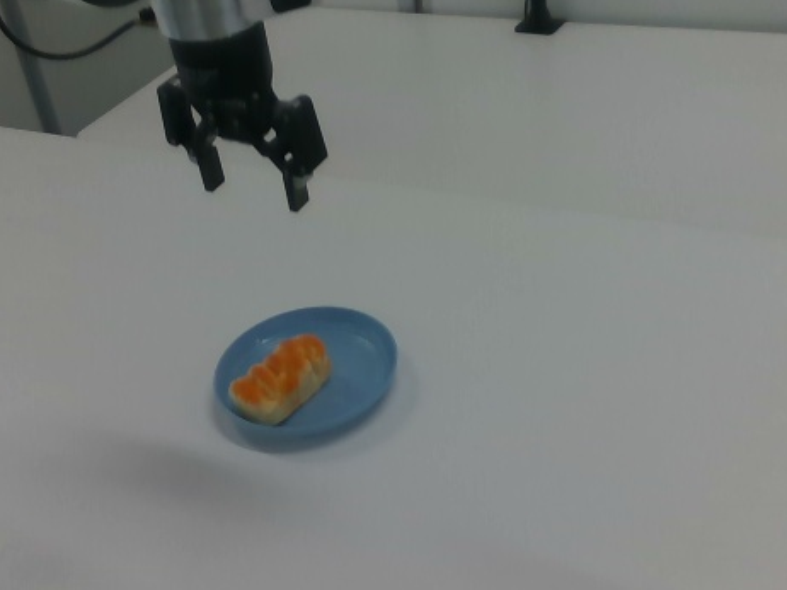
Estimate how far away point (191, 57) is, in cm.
79.5
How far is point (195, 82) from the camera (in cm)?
80.9
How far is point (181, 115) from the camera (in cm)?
89.2
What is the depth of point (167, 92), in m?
0.872
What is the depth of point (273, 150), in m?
0.846
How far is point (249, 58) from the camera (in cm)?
80.5
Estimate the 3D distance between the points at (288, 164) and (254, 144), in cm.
3.2
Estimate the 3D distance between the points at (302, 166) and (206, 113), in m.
0.091
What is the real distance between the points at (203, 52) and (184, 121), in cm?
13.6
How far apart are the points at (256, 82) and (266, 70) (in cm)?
1.5
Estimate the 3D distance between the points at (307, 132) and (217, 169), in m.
0.130
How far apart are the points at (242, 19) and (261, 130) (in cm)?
10.1
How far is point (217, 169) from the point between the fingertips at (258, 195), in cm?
4.7
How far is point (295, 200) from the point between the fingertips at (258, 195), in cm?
5.1
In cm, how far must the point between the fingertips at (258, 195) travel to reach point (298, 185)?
6.1
